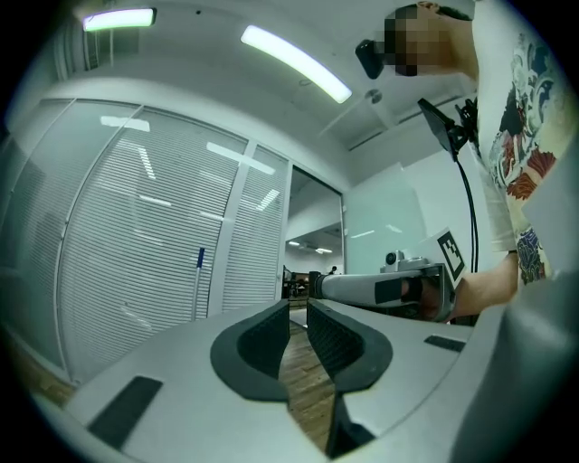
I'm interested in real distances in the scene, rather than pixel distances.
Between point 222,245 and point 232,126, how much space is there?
1213mm

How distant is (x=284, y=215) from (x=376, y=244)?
3.426 feet

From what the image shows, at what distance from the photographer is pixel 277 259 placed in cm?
112.3

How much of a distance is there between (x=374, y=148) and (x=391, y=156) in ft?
1.381

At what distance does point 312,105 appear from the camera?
5.969 ft

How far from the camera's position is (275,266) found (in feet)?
3.603

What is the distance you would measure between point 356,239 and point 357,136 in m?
2.195

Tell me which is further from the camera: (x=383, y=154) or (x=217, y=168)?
(x=383, y=154)

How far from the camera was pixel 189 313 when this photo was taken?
2.216ft

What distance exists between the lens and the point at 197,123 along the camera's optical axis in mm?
932

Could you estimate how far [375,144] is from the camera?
201.0 cm

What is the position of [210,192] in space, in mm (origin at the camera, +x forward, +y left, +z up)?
(932, 628, 298)

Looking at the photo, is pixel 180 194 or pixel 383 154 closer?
pixel 180 194

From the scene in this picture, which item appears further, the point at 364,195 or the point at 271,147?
the point at 364,195

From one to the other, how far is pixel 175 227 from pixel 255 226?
584 mm

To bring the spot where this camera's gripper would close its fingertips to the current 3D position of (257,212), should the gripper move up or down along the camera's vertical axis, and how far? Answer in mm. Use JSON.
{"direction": "up", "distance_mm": 205}

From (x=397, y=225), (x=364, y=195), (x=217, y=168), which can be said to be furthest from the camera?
(x=364, y=195)

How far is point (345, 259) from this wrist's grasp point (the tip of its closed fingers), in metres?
1.738

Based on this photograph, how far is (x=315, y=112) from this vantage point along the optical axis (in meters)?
1.937

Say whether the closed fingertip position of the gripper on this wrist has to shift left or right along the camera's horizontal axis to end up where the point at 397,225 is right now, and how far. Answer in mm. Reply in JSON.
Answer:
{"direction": "right", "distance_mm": 1062}

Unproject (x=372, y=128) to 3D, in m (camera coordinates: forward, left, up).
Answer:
(2.049, -1.539, 1.979)

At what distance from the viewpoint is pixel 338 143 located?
233.7cm

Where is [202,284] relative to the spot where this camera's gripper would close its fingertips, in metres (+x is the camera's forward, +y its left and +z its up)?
(0.662, 0.603, -0.299)

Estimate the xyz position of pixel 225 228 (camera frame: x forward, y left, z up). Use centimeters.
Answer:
(93.5, 48.6, 2.0)

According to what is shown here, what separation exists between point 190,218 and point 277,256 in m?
0.725

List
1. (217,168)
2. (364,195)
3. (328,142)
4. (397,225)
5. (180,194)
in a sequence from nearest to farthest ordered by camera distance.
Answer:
(180,194), (217,168), (397,225), (364,195), (328,142)

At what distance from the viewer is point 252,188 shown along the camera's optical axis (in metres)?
1.139
